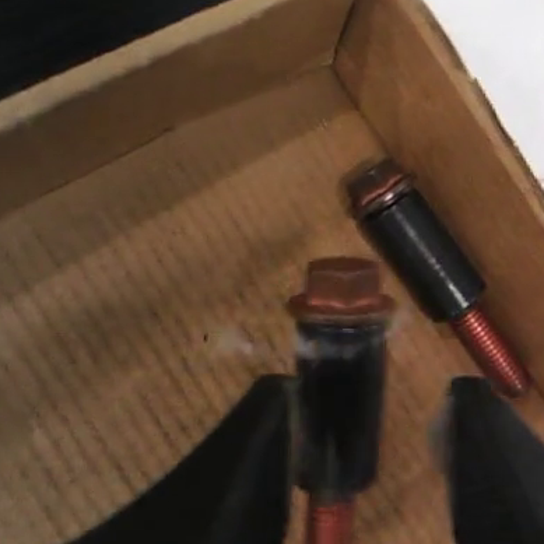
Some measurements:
Hooking the cardboard box at (119, 225) and towing it rightward across the picture would take it which way, away from the centre or toward the centre? -> Toward the centre.
If you cut the picture in two and binned the half without the part of the cardboard box at (119, 225), which half, left or right, did you bin? -> Right.
